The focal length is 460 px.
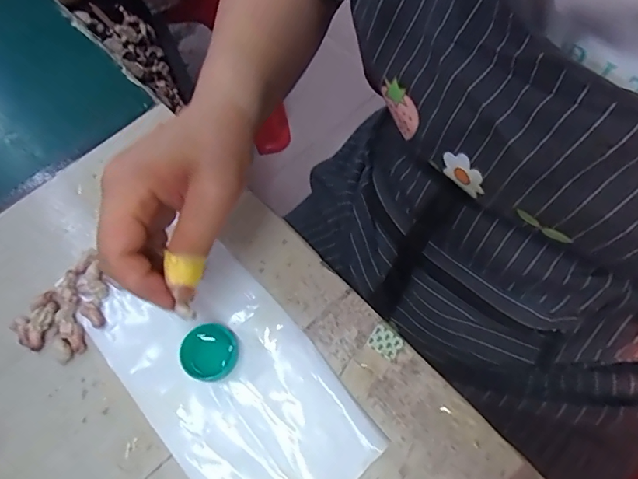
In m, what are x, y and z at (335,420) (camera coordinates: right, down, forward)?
(0.009, 0.100, 0.258)

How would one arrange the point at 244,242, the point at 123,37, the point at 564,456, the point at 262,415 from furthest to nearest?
the point at 123,37 → the point at 564,456 → the point at 244,242 → the point at 262,415

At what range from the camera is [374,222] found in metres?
0.43

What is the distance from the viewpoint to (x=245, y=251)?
0.31m

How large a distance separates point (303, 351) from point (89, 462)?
0.13m

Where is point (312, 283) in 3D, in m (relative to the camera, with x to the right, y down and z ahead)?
(-0.004, 0.028, 0.297)

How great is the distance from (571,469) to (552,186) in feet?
0.90

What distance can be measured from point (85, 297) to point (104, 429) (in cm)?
8.3

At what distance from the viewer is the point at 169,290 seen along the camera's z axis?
244mm

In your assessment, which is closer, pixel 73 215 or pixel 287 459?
pixel 287 459

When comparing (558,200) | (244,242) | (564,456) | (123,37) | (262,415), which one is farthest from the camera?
(123,37)

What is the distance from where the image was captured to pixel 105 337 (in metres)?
0.28

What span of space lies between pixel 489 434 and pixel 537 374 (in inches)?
6.50

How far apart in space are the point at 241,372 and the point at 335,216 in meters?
0.24

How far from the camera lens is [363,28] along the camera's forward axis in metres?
0.31

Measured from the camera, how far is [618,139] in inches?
7.45

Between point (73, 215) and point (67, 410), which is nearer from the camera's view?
point (67, 410)

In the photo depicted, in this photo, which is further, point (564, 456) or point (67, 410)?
point (564, 456)

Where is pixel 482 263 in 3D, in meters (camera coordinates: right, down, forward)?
(0.126, 0.019, 0.357)

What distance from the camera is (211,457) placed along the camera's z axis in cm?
25.7

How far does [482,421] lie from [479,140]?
0.16 m

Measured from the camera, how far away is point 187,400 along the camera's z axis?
0.891 ft

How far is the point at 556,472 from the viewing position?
37.9 cm
